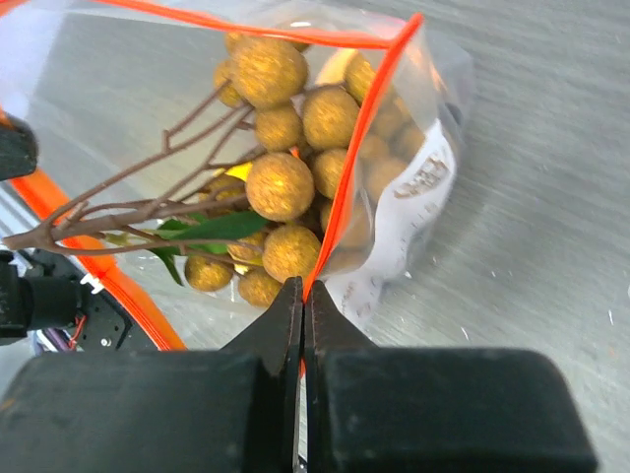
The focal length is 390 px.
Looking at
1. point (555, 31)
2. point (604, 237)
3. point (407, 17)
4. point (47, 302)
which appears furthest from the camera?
point (47, 302)

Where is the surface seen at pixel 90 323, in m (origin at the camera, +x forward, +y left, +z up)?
(0.464, 0.266, -0.100)

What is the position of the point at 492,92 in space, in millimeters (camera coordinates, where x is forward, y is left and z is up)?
(303, -145, 118)

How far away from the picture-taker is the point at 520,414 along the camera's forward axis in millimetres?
31

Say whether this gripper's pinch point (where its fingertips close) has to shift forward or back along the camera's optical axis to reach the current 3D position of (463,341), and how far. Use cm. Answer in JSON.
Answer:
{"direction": "forward", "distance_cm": 15.0}

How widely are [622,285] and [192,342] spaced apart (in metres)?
0.38

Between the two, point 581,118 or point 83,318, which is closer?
point 581,118

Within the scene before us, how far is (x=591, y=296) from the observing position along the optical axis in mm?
267

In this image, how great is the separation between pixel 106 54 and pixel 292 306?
53.6 centimetres

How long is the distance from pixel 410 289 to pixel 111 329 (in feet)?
1.14

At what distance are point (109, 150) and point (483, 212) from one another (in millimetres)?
439

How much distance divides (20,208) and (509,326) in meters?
0.63

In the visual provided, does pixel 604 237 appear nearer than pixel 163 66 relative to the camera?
Yes

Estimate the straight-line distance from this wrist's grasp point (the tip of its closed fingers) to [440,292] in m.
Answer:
0.19

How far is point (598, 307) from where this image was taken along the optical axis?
265 millimetres

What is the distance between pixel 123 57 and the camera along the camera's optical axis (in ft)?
1.59

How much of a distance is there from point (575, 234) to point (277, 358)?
282 millimetres

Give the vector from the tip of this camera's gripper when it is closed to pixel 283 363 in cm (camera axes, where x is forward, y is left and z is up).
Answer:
(-7.9, 0.3, -0.4)

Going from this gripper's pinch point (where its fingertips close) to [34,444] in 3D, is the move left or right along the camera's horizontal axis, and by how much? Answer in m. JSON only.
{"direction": "left", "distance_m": 0.019}

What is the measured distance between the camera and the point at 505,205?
0.29 metres

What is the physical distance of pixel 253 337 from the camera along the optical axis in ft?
0.29

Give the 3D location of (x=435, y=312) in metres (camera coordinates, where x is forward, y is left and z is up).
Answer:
(0.310, -0.101, -0.058)

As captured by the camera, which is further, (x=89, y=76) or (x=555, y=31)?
(x=89, y=76)

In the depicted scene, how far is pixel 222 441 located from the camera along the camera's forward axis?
31 millimetres

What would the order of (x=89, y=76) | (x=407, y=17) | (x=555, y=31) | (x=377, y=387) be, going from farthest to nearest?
(x=89, y=76) → (x=407, y=17) → (x=555, y=31) → (x=377, y=387)

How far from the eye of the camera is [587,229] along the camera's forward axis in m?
0.27

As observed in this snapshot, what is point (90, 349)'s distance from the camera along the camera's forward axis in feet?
1.51
